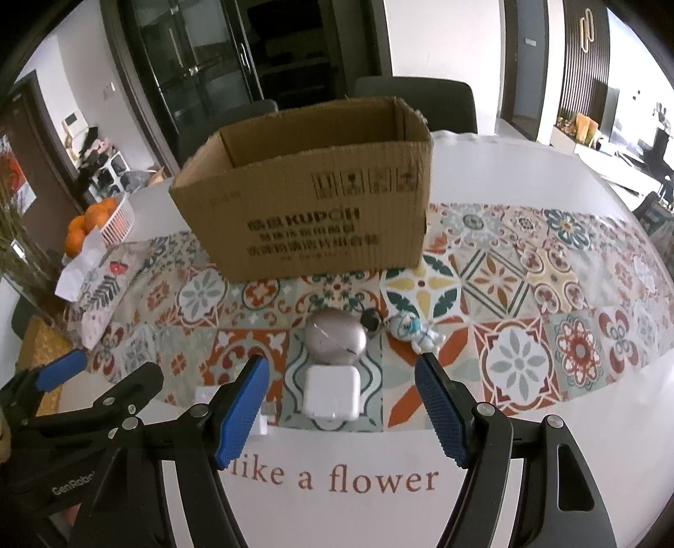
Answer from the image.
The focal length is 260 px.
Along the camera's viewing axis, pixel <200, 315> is 0.291 m out.
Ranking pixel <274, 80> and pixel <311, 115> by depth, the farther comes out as pixel <274, 80>.
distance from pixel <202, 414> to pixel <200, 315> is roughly 0.256 m
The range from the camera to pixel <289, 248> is 0.254 m.
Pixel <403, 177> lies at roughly 0.182 m from the camera.
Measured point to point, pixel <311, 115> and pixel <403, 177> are 0.167 m apart.
